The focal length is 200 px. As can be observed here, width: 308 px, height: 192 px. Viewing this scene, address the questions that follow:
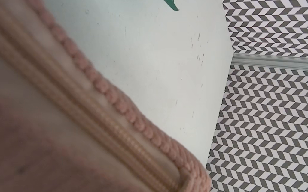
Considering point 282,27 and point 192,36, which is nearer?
point 192,36

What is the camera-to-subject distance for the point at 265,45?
0.73m

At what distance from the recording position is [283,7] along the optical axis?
0.54 meters

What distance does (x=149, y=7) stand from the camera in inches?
13.15

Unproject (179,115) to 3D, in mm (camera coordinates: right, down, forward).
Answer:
(66, 46, 489)

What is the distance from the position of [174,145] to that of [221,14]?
2.130 feet

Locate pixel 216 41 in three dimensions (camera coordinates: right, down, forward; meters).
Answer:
(0.205, -0.163, 0.639)

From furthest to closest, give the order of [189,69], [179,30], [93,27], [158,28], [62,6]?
1. [189,69]
2. [179,30]
3. [158,28]
4. [93,27]
5. [62,6]

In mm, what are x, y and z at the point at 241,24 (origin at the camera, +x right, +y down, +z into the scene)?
(305, -233, 676)

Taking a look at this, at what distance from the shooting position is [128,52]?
30.6 centimetres

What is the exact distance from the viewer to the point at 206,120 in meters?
0.67

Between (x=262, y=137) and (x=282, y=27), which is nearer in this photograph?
(x=282, y=27)

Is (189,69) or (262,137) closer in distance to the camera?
(189,69)

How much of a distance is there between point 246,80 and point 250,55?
0.333 ft

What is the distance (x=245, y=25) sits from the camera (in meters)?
0.67

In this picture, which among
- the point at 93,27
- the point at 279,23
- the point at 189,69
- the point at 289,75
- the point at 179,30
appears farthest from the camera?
the point at 289,75

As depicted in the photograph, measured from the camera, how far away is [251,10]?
23.52 inches

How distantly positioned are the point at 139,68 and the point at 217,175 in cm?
61.3

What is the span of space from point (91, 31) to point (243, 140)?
69.8cm

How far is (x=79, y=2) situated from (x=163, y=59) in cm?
20.3

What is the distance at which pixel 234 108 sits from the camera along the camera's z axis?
31.01 inches

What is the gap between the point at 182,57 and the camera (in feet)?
1.52

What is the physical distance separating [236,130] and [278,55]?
0.32 meters
